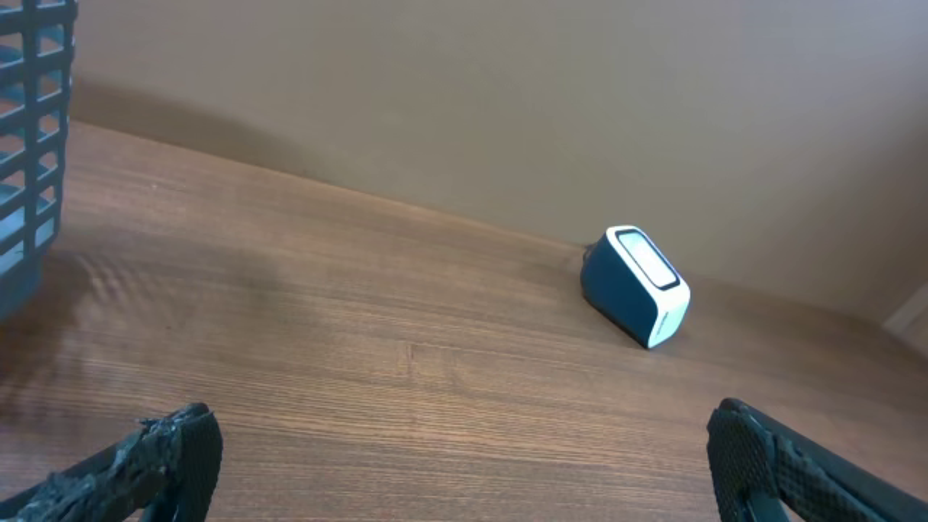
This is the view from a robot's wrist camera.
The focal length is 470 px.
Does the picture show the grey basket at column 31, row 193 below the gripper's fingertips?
No.
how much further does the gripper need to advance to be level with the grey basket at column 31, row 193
The grey basket lies ahead of the gripper tips, along the gripper axis, by 18.0 centimeters.
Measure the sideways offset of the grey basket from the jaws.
The arm's lateral step to align the jaws with the grey basket is 24.3 centimeters left.
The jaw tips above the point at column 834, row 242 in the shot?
No.
